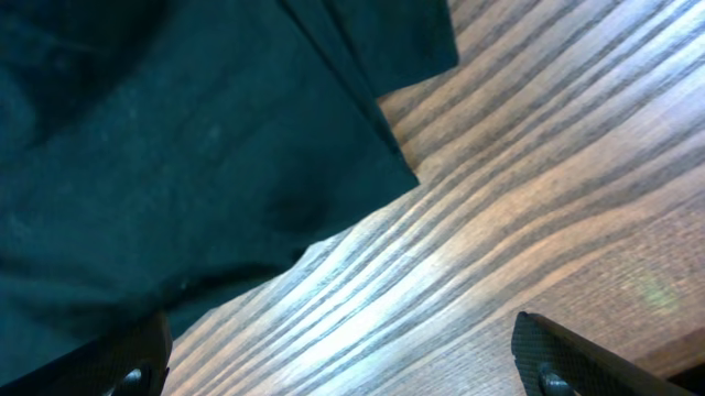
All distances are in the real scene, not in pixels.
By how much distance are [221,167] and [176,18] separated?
5.1 cm

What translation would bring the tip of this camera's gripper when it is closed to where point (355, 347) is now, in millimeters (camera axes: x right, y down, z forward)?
(3, 37, 76)

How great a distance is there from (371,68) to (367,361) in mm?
136

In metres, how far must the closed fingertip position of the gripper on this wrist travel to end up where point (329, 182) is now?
0.055

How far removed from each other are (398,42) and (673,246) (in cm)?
12.9

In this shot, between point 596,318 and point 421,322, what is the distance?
0.074 meters

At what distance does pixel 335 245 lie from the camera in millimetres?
147

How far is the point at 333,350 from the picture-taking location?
0.173 metres

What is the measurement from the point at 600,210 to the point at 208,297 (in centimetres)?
16.1

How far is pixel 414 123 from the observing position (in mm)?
122

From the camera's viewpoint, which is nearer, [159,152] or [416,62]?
[416,62]

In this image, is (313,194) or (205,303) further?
(205,303)

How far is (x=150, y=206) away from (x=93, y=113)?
0.127 ft

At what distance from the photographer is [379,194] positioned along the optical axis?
131mm

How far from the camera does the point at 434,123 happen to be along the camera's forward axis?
0.399 ft

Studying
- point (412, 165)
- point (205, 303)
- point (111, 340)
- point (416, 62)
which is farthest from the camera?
point (205, 303)

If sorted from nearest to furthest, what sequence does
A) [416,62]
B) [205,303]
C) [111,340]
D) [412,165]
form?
[111,340] → [416,62] → [412,165] → [205,303]

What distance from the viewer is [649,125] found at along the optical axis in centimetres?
11.6

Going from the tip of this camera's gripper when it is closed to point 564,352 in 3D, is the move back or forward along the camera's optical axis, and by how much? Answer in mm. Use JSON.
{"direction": "back", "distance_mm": 21}

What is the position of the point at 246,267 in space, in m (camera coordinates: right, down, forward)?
(-0.043, 0.030, 0.151)

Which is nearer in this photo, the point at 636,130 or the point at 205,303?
the point at 636,130

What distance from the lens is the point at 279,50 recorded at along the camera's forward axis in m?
0.114

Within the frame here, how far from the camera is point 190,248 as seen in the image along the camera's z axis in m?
0.149

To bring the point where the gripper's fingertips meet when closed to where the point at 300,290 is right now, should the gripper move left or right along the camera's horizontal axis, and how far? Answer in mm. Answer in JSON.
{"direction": "left", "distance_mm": 21}

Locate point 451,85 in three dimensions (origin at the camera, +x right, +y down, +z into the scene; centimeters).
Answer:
(3.3, -3.6, 11.6)

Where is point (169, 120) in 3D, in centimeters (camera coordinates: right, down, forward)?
(-6.4, -2.7, 12.6)

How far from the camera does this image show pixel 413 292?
6.05 inches
